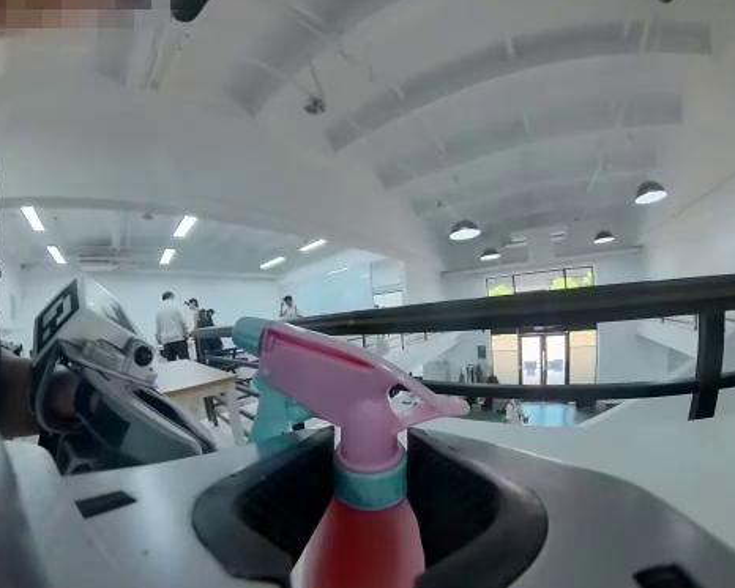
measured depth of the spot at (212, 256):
5895 mm
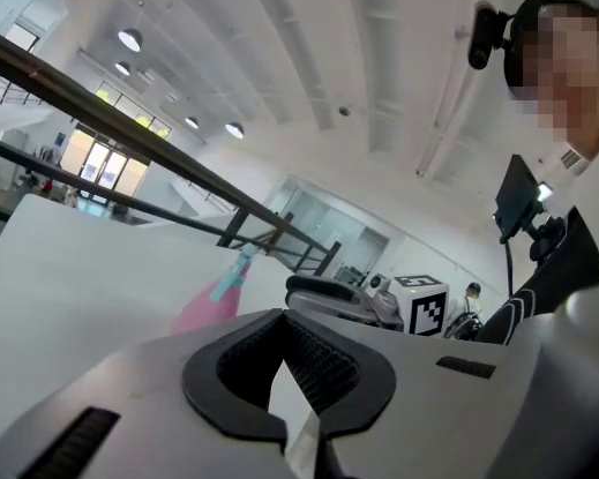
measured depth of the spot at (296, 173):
4337 mm
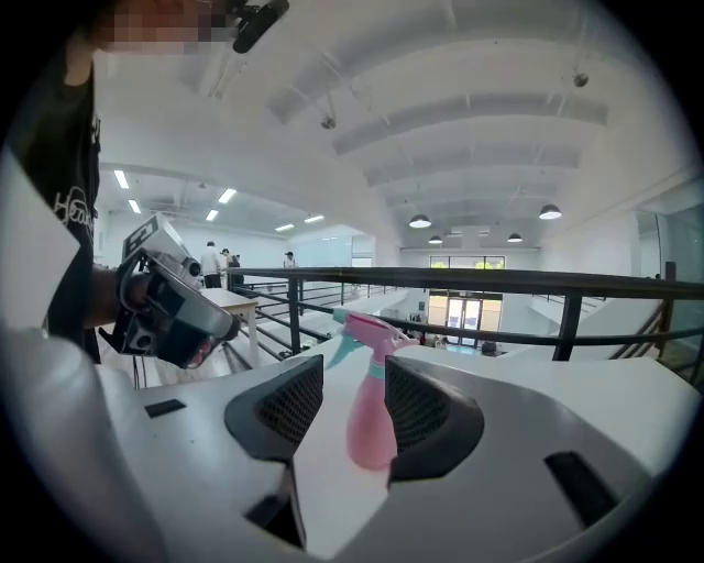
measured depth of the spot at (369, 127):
2521 mm
